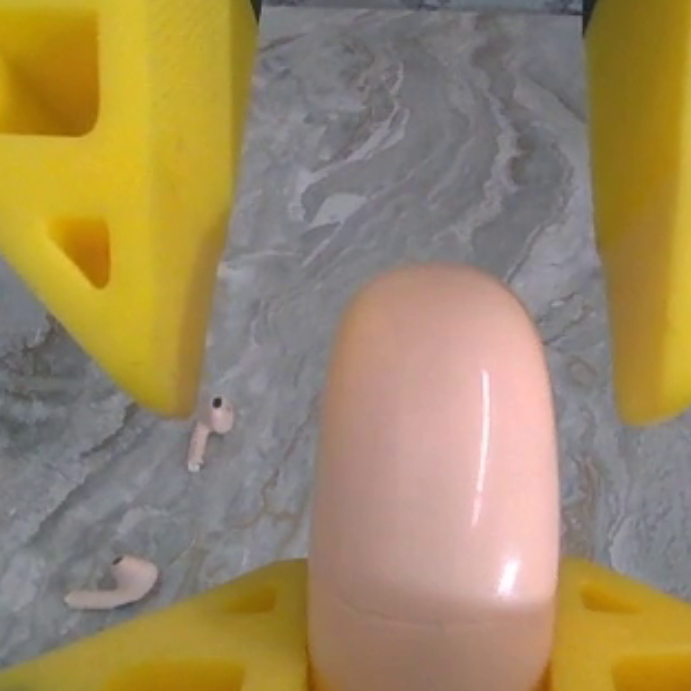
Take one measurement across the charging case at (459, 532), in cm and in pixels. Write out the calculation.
Actual size ≈ 1.9 cm
Endpoints: (310, 522), (559, 540)
Size in the image = √((559 − 310)² + (540 − 522)²) = 250 px
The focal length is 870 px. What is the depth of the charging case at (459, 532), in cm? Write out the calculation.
Depth = focal length × actual size / size in the image = 870 × 1.9 / 250 = 6.6 cm
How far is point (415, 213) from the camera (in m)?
0.461
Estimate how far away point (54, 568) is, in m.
0.317
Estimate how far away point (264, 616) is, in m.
0.074
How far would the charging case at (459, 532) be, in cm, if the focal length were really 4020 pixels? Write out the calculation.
Depth = focal length × actual size / size in the image = 4020 × 1.9 / 250 = 30.6 cm
